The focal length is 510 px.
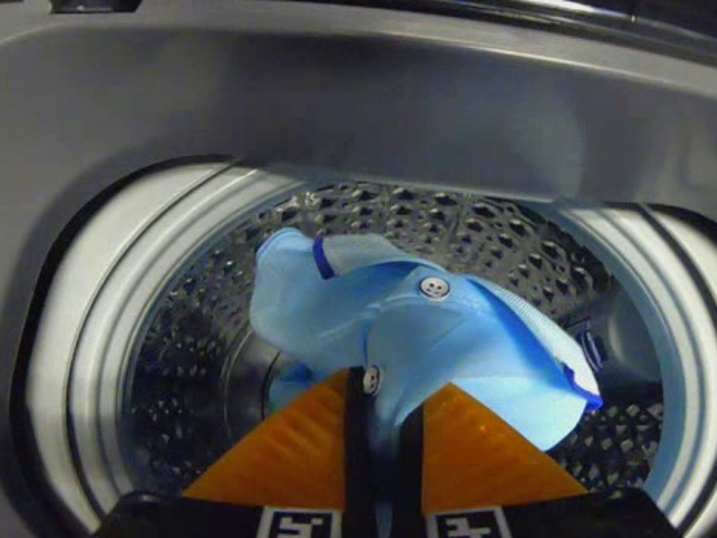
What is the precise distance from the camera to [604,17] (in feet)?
0.368

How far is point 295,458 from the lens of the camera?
10.2cm

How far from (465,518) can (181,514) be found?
47 millimetres

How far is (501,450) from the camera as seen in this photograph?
0.101m

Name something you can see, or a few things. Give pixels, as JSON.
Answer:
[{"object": "top-load washing machine", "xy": [380, 110]}, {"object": "light blue garment", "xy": [417, 323]}, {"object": "perforated steel drum", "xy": [197, 356]}]

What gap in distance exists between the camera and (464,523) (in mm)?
73

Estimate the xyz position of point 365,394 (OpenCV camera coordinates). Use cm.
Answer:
(0.1, 3.9, 13.1)

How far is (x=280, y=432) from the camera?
11.3 cm

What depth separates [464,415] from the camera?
0.390 feet

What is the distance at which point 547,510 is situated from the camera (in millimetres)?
71

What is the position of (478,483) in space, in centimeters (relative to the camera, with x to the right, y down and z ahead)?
(2.2, 4.9, 9.0)

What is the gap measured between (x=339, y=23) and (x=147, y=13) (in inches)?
1.97

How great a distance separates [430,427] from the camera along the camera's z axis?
115 millimetres
